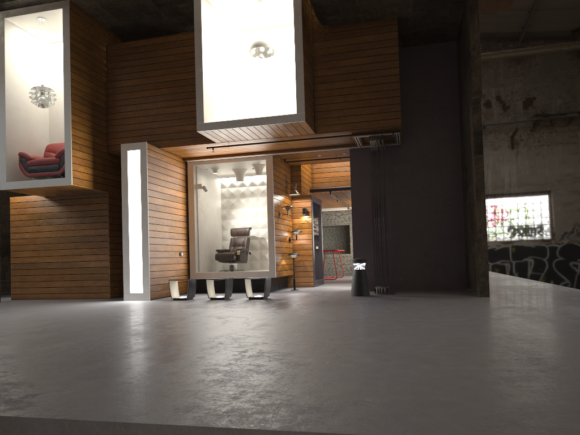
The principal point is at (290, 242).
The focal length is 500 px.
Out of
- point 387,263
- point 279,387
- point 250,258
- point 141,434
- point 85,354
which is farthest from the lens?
point 250,258

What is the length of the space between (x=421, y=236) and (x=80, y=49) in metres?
7.74

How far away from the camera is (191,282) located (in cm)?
952

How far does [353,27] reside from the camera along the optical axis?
9.36 meters

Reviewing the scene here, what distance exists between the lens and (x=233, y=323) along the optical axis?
224 inches

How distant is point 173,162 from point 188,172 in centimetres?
63

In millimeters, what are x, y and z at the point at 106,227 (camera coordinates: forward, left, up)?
(10494, 3845, 305)

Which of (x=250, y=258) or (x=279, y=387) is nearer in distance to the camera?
(x=279, y=387)

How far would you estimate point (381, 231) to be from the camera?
9.37 metres

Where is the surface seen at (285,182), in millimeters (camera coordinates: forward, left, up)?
(12068, 116, 1455)

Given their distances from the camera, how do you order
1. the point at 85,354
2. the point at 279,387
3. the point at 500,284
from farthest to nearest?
1. the point at 500,284
2. the point at 85,354
3. the point at 279,387

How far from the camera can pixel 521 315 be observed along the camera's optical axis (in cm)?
567

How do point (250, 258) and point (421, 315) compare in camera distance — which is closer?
point (421, 315)

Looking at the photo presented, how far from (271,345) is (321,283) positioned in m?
9.33

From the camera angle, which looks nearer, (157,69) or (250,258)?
(157,69)

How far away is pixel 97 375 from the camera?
3.23m

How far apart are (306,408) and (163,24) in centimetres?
1022

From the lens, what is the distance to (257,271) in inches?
451

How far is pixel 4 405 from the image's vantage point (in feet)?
8.51

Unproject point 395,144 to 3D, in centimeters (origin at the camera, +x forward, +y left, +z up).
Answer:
(1025, -215, 201)

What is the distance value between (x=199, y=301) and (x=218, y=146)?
3.11 meters

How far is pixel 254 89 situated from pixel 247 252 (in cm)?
386

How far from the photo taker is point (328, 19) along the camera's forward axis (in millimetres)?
9187
